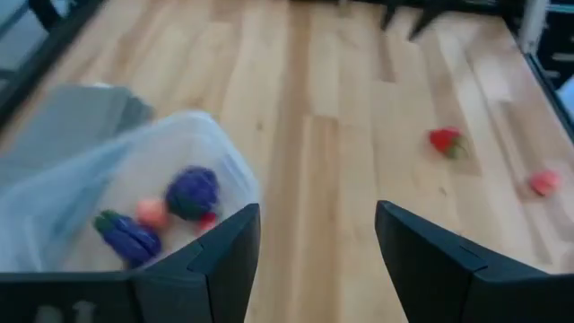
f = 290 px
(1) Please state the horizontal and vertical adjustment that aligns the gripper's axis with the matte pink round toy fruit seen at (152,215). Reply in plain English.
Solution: For a straight-on approach to the matte pink round toy fruit seen at (152,215), shift the end effector 141 millimeters to the left and 84 millimeters down.
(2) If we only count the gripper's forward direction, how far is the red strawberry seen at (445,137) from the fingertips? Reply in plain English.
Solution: To be level with the red strawberry seen at (445,137), the gripper must still advance 246 millimeters.
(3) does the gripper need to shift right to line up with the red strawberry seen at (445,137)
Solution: yes
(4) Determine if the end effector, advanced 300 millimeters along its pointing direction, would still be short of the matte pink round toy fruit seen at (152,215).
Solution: no
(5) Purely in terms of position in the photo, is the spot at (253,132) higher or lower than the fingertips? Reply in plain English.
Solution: The spot at (253,132) is higher in the photo.
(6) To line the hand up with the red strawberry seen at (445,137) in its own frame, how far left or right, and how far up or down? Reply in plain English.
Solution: The alignment correction needed for the red strawberry seen at (445,137) in gripper coordinates is 178 millimeters to the right and 34 millimeters down.
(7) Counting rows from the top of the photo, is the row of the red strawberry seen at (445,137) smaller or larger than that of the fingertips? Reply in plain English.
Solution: The row number is smaller for the red strawberry seen at (445,137).
